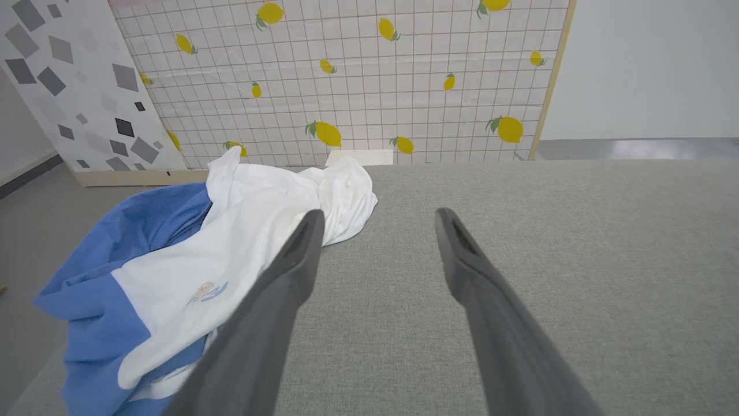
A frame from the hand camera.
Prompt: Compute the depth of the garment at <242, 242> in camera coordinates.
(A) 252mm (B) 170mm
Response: A

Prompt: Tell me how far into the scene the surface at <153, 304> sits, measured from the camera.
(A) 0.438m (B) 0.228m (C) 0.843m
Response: B

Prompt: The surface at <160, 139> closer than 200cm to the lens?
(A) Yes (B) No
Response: A

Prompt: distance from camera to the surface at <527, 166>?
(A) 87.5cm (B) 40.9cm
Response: B

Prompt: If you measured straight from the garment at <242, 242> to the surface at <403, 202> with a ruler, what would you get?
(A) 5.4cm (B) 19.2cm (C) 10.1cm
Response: B

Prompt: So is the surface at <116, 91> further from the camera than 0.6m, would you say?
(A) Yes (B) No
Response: A

